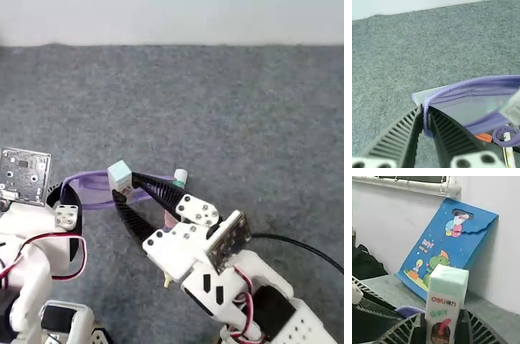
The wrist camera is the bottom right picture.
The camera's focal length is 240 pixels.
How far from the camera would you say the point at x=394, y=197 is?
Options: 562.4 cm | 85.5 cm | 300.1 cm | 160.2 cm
85.5 cm
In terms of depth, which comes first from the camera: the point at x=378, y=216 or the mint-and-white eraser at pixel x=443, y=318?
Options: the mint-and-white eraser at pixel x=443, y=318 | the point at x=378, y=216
the mint-and-white eraser at pixel x=443, y=318
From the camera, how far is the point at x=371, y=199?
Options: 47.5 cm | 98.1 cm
98.1 cm
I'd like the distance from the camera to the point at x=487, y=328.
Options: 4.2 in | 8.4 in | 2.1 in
4.2 in
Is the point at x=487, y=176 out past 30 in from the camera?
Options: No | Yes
No
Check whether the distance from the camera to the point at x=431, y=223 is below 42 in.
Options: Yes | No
Yes
